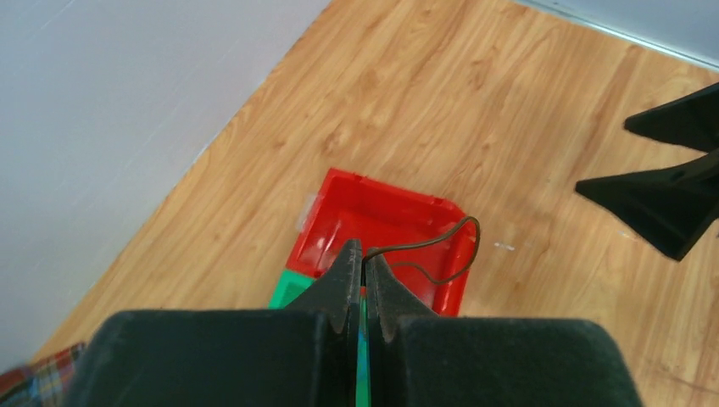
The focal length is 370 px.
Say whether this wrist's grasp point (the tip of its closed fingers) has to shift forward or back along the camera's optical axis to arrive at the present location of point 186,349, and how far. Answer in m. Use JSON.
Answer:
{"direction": "back", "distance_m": 0.117}

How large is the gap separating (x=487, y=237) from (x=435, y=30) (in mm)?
334

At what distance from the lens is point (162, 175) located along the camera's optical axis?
467 mm

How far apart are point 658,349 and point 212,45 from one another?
0.607m

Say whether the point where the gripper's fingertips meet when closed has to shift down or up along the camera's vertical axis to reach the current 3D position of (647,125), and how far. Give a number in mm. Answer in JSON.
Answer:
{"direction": "up", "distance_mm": 83}

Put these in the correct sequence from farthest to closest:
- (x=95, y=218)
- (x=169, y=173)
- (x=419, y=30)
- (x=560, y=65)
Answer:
(x=419, y=30), (x=560, y=65), (x=169, y=173), (x=95, y=218)

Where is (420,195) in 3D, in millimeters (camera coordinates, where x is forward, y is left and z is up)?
(383, -57, 12)

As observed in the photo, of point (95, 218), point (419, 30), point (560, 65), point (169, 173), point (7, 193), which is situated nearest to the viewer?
point (7, 193)

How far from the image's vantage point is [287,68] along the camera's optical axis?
1.818 feet

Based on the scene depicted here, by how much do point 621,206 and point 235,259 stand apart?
399 mm

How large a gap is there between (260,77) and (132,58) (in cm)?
20.0

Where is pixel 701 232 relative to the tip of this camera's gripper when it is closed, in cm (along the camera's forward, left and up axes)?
(6.8, -20.2, 0.3)

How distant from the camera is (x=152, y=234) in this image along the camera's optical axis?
18.55 inches

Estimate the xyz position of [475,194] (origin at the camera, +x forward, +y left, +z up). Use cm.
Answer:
(46.2, -13.8, 1.6)

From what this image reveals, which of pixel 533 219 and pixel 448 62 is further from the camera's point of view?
pixel 448 62

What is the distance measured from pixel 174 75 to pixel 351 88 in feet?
0.760

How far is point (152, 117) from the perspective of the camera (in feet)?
1.355

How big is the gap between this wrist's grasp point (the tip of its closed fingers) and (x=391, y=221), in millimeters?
299

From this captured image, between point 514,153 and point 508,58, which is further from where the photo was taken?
point 508,58

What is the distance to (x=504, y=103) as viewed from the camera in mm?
507

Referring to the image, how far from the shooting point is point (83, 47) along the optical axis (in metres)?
0.320

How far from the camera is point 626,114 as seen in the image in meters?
0.489

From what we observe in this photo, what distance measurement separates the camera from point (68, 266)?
408mm

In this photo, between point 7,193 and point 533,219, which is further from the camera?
point 533,219

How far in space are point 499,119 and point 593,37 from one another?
8.17 inches

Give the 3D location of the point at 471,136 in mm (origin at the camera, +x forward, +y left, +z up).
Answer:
(492, -142, 95)

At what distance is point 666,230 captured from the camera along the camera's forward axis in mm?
236
